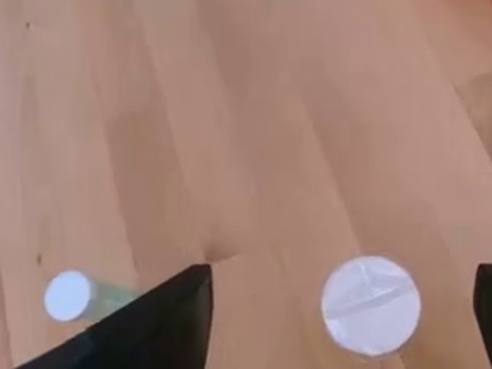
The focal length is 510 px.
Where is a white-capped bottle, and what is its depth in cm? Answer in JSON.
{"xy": [370, 304], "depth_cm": 23.4}
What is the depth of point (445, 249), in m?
0.303
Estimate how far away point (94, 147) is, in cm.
36.9
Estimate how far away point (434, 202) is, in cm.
31.3
